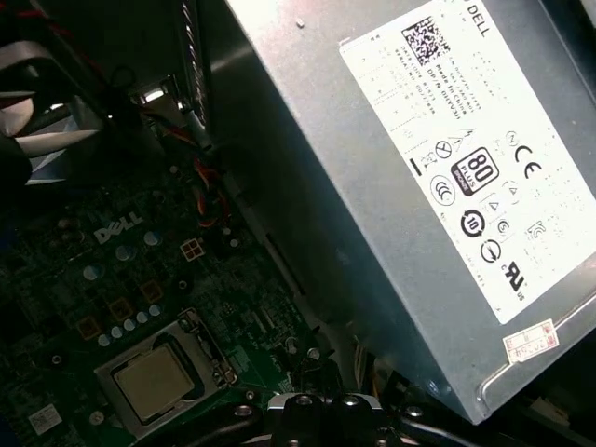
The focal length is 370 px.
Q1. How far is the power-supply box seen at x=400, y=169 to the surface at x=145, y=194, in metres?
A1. about 0.168 metres

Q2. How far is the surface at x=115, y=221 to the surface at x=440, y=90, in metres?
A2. about 0.185 metres

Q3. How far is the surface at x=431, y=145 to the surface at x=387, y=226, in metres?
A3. about 0.023 metres

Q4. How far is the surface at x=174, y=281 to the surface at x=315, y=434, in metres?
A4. about 0.145 metres

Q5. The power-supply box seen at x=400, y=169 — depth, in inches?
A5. about 3.5 inches

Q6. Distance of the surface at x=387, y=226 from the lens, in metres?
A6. about 0.087 metres

